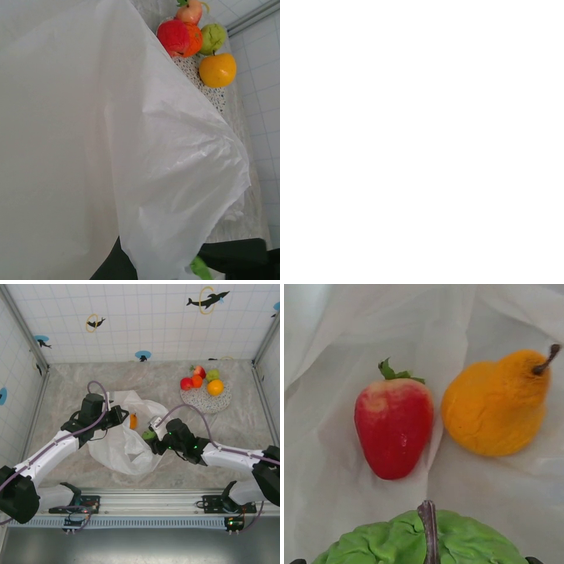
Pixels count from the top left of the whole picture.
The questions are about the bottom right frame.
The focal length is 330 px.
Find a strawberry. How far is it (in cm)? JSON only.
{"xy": [393, 427], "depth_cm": 22.3}
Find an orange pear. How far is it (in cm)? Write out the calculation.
Pixel: (497, 406)
Edges: (443, 422), (546, 394)
Size in pixels = sqrt((546 - 443)**2 + (422 - 394)**2) = 107 px
Actual size ~ 6.9 cm
Distance = focal length * actual size / size in pixels = 330 * 6.9 / 107 = 21.3 cm
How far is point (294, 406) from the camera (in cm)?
29.8
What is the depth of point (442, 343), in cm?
32.2
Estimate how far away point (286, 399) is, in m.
0.305
